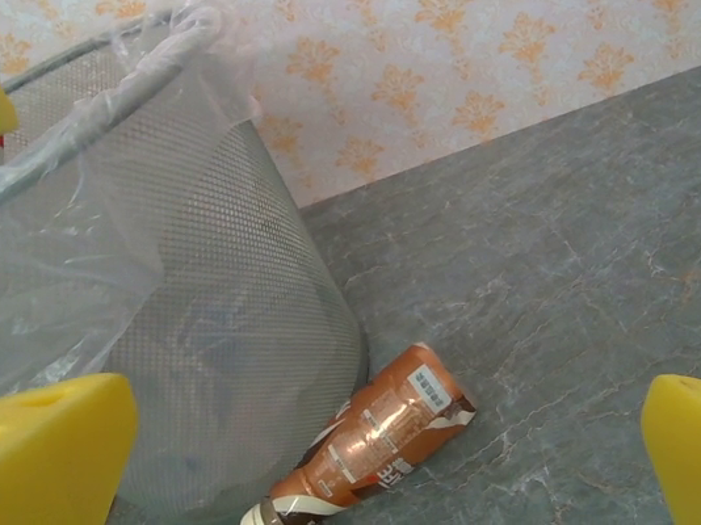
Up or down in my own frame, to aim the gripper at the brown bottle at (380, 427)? down
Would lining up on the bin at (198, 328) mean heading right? nope
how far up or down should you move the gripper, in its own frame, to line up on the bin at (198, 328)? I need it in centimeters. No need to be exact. down: 9
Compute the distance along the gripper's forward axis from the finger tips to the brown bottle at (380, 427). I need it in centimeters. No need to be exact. 15
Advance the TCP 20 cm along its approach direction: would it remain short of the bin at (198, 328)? nope
